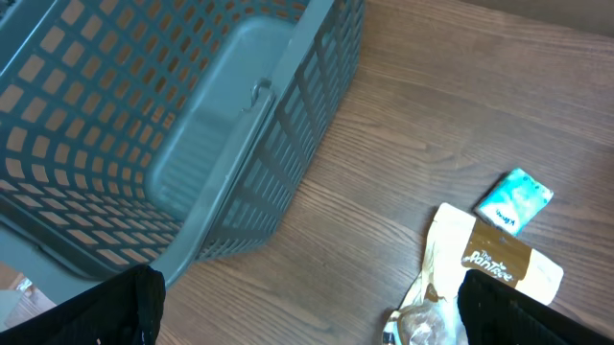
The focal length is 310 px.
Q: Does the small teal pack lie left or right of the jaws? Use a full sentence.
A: Relative to the end effector, the small teal pack falls on the right.
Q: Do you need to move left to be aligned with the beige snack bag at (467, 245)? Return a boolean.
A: False
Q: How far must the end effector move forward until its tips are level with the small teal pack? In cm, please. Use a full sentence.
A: The fingertips would draw even with the small teal pack after a forward move of 25.6 cm.
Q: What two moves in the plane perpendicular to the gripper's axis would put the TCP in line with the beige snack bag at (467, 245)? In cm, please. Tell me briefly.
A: Move the gripper 18.5 cm right and 16.1 cm down.
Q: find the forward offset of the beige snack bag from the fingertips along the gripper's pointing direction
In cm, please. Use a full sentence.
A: The remaining forward travel before the fingers are even with the beige snack bag is 21.5 cm.
